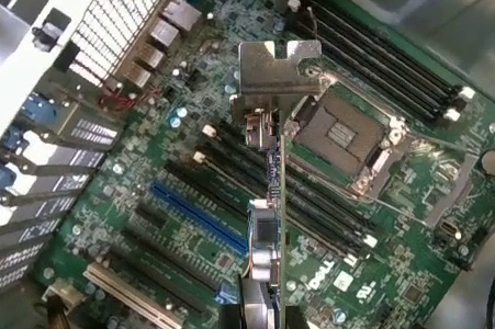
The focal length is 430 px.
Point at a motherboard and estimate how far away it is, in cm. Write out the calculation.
Position in the image: (398, 191)
Edge pixels: (134, 106), (443, 295)
Apparent span = √((443 - 134)² + (295 - 106)²) = 362 px
Physical span ≈ 28.7 cm
Depth = focal length × physical span / apparent span = 430 × 28.7 / 362 = 34.1 cm
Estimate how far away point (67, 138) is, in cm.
24.2
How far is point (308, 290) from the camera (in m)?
0.341
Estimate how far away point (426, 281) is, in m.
0.341
